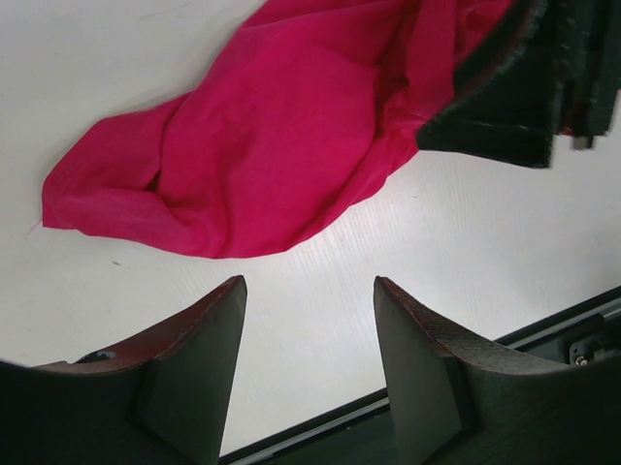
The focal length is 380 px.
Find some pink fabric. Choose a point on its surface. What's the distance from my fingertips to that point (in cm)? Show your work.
Where the fingertips would meet: pixel (308, 282), depth ≈ 14.9 cm
Pink fabric: pixel (315, 99), depth ≈ 31.8 cm
Forward = object depth − fingertip depth = 31.8 − 14.9 = 16.9 cm
Right of the fingertips ≈ 0.4 cm
Down from the fingertips ≈ -13.4 cm
Total distance = √(forward² + right² + down²) = √(16.9² + 0.4² + (-13.4)²) = 21.6 cm
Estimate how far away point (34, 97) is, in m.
0.28
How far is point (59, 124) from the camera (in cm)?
29.5
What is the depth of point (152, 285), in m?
0.36
